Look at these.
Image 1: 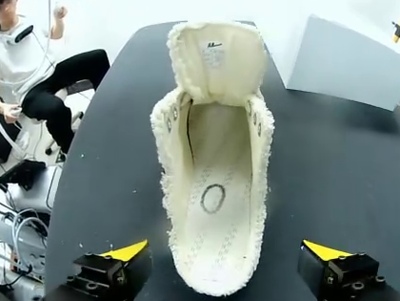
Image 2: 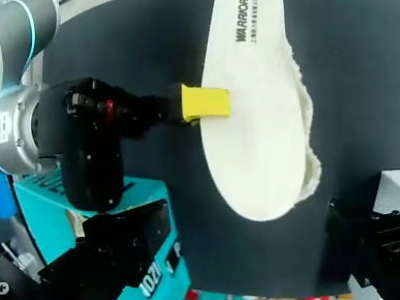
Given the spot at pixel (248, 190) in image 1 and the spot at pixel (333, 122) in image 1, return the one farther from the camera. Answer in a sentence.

The spot at pixel (333, 122) in image 1 is further.

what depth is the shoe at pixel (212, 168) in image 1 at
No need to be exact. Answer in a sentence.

The depth is 21 centimetres.

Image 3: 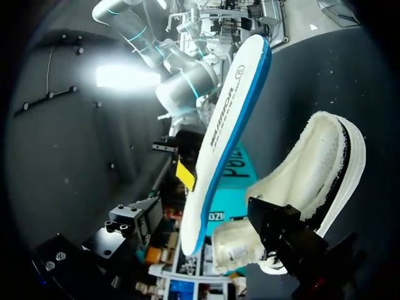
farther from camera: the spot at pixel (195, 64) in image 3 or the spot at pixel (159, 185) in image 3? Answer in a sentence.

That's the spot at pixel (159, 185) in image 3.

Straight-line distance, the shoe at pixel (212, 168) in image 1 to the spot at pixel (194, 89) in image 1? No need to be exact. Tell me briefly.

Straight line: 9 centimetres.

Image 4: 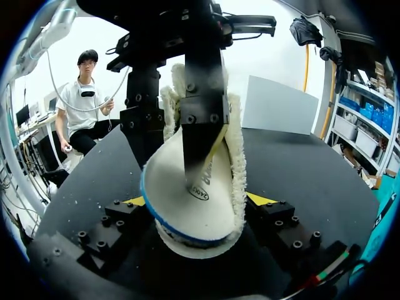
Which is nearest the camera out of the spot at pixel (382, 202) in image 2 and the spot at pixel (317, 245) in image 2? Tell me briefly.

the spot at pixel (382, 202) in image 2

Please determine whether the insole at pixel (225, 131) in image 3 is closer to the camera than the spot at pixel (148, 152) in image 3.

Yep

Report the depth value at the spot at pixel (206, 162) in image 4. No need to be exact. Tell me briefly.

Looks like 8 centimetres.

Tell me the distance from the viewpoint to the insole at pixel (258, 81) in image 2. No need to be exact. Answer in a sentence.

It's about 17 centimetres away.

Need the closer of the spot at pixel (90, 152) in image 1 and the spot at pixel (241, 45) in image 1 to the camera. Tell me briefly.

Closer: the spot at pixel (241, 45) in image 1

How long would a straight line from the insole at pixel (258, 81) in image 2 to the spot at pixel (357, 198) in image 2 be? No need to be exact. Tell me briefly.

approx 30 centimetres

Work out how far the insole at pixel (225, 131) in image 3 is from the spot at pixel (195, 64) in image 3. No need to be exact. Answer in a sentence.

My estimate is 33 centimetres.

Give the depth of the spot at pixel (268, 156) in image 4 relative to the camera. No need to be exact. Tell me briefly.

Around 22 centimetres.

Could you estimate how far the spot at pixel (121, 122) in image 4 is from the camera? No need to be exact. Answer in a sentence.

It's 9 centimetres away.

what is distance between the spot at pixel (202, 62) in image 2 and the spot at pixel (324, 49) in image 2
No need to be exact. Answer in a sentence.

It's about 19 centimetres.

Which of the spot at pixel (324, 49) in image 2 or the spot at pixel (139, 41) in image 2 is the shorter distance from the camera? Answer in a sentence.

Pretty sure it's the spot at pixel (324, 49) in image 2.

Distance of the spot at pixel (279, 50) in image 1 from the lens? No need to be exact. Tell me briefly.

Estimated at 33 centimetres.

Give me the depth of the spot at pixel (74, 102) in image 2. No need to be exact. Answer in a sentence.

It's about 12 centimetres away.

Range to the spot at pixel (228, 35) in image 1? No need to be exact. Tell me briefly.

Maybe 16 centimetres.

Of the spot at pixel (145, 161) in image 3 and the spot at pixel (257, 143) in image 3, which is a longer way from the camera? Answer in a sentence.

The more distant is the spot at pixel (145, 161) in image 3.

